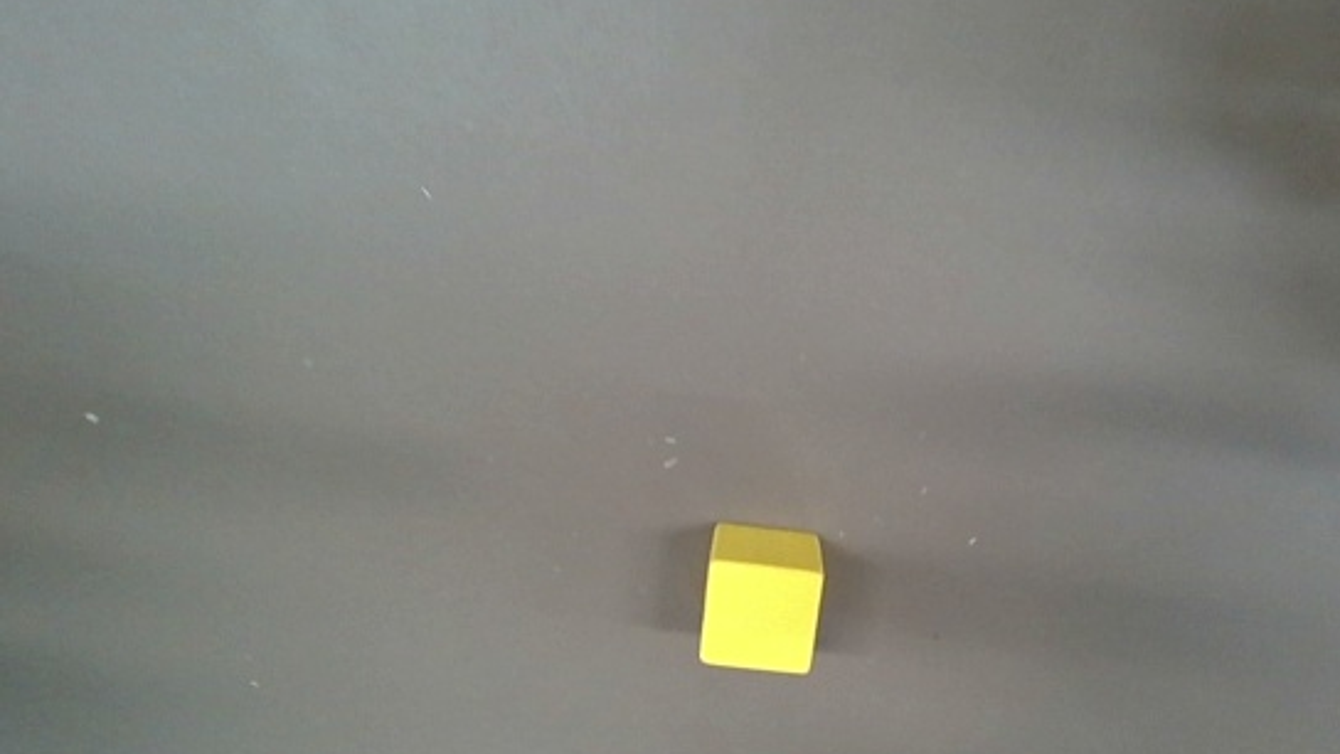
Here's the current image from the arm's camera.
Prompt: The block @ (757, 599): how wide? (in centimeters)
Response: 5.0 centimetres

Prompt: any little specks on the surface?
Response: Yes, a few pale ones.

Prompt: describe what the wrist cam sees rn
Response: A single yellow cube sits on a plain grey surface, below and slightly right of the middle of the frame. The surface has a few small pale specks and some soft shadows. No gripper fingers are visible.

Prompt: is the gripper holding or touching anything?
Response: No gripper is visible in the frame, and nothing appears to be held.

